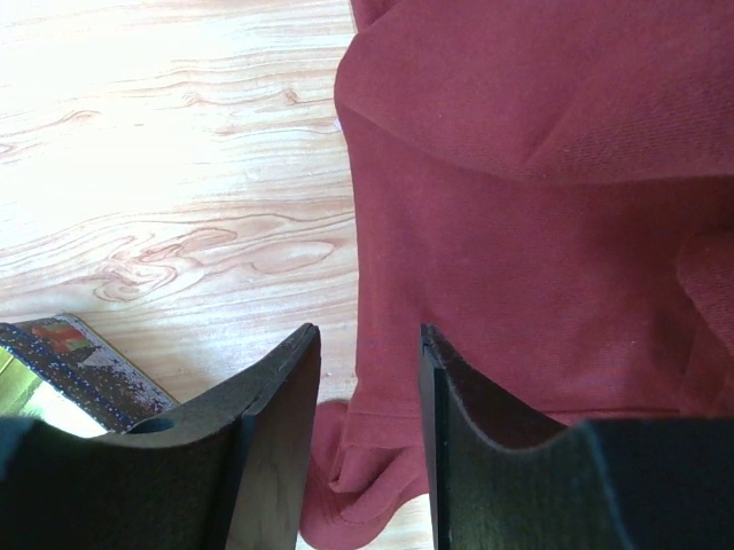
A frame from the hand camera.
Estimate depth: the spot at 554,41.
5.3 inches

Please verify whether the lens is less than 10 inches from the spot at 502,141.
yes

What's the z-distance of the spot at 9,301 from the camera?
10.7 inches

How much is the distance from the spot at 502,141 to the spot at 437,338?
2.2 inches

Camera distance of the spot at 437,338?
5.1 inches

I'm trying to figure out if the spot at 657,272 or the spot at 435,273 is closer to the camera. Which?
the spot at 657,272

